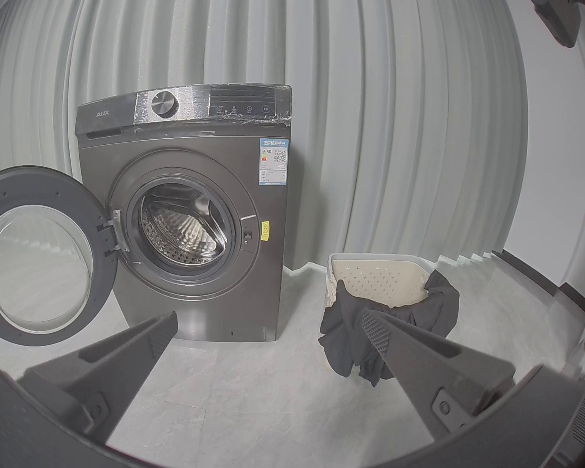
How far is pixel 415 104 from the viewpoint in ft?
2.79

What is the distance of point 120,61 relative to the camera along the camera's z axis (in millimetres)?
536

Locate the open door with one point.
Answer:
[27, 255]

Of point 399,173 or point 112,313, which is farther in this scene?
point 399,173

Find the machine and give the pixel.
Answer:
(198, 212)

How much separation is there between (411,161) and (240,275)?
1049 mm

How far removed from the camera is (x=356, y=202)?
3.612 ft

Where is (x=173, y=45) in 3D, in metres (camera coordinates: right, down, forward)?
(-0.559, -0.922, 0.593)

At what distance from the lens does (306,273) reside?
1185mm

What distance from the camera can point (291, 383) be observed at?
1.899 feet

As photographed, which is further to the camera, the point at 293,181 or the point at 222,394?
the point at 293,181

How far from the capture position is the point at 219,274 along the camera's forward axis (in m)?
0.55

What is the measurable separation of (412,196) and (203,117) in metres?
1.20

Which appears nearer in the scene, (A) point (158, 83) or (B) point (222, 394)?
(B) point (222, 394)

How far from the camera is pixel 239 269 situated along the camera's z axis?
0.55 metres

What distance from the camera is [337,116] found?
88.4 centimetres

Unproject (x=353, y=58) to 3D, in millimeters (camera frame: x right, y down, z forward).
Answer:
(328, -834, 725)

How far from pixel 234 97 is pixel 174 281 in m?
0.55

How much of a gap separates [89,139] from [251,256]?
0.56 metres
